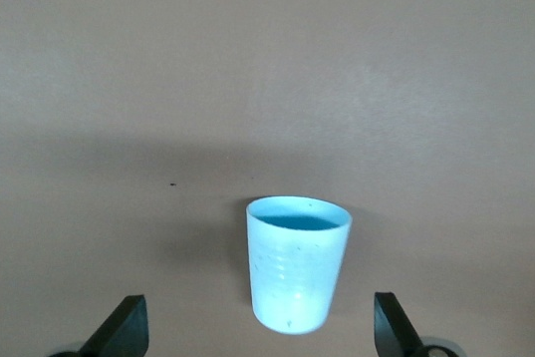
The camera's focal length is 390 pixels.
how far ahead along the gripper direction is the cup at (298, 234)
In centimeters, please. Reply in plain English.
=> The remaining forward travel before the fingers are even with the cup at (298, 234) is 7.5cm.
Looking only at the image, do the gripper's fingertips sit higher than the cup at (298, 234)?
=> No.
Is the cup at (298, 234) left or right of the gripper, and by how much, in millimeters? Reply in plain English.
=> The lateral move that lines the hand up with the cup at (298, 234) is 19mm right.
